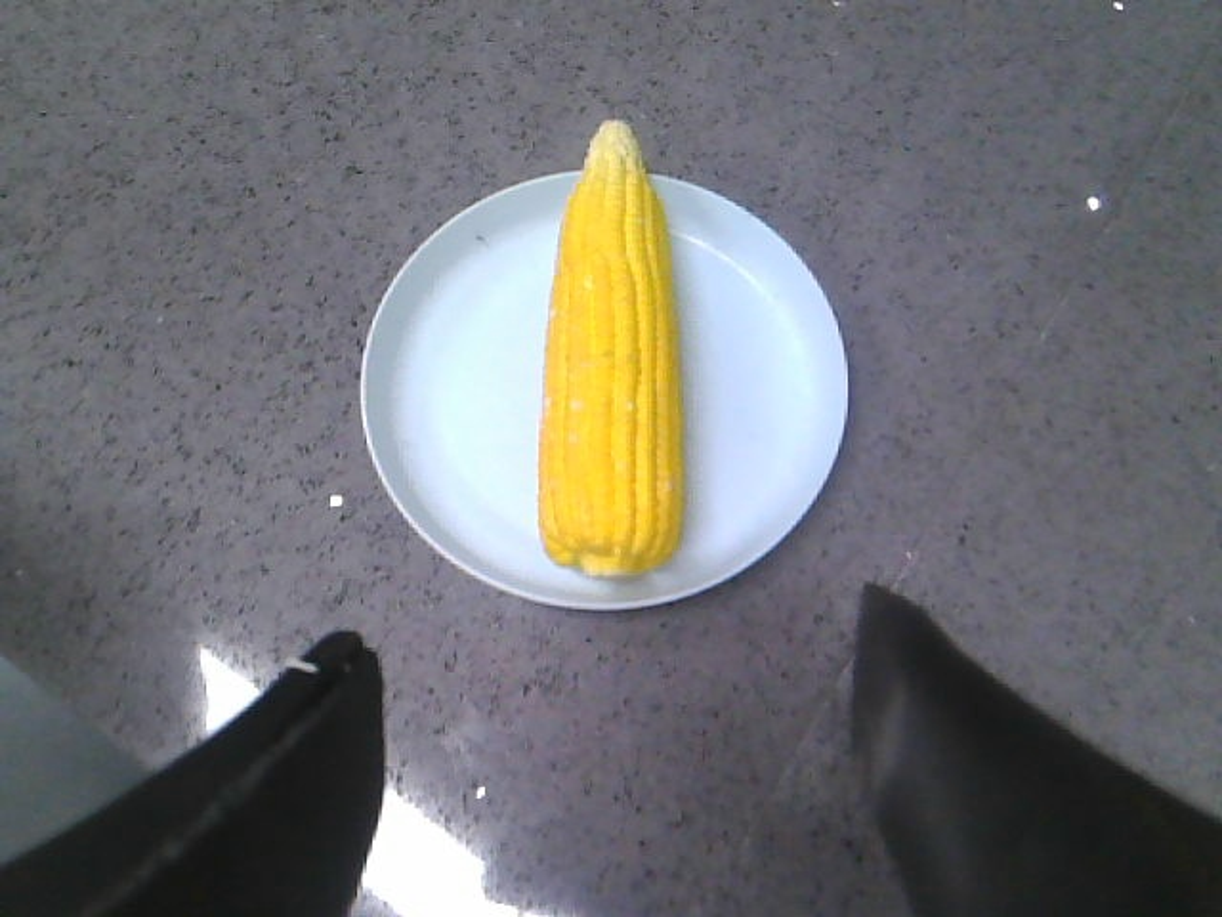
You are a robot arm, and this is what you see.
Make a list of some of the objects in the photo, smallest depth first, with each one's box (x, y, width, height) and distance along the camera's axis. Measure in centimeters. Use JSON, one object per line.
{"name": "yellow corn cob", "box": [538, 120, 146, 455], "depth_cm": 31.4}
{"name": "white plate", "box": [361, 172, 487, 437], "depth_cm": 37.3}

